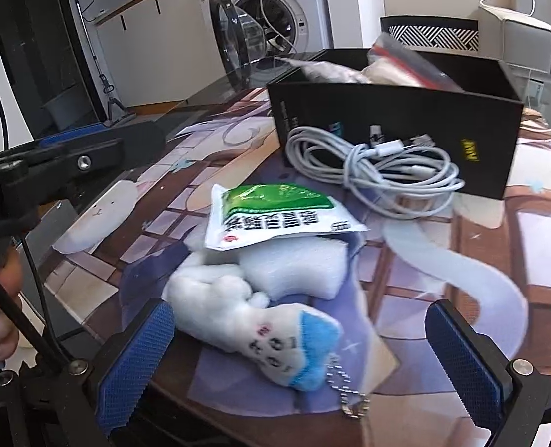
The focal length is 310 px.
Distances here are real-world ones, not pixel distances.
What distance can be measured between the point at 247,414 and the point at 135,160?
119 mm

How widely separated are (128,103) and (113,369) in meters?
2.509

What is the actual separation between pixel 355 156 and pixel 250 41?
40.22 inches

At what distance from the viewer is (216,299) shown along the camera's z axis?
0.130 m

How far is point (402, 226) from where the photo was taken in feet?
0.581

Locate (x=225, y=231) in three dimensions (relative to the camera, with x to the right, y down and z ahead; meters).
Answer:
(-0.025, 0.004, 0.151)

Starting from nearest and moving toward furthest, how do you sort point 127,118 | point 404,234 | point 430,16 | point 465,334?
point 465,334
point 404,234
point 430,16
point 127,118

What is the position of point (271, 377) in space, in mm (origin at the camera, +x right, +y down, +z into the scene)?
(-3, 65, 118)

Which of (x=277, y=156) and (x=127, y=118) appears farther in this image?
(x=127, y=118)

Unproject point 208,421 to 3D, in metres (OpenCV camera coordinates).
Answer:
(-0.032, 0.090, 0.116)

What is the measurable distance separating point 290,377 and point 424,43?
1.751 metres

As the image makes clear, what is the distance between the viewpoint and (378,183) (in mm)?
178

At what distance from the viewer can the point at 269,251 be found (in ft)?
0.499

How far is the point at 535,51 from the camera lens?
0.538 m

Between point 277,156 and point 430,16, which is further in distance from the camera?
point 430,16

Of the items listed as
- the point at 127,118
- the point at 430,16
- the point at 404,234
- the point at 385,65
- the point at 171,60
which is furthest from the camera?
the point at 127,118

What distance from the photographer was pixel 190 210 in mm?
239

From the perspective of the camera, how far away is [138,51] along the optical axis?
1675mm

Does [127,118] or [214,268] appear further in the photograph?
[127,118]

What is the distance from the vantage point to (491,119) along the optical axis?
141 mm

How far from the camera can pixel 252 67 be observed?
0.620 m

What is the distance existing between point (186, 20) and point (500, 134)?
174.0 cm

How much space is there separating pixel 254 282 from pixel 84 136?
4.08 inches
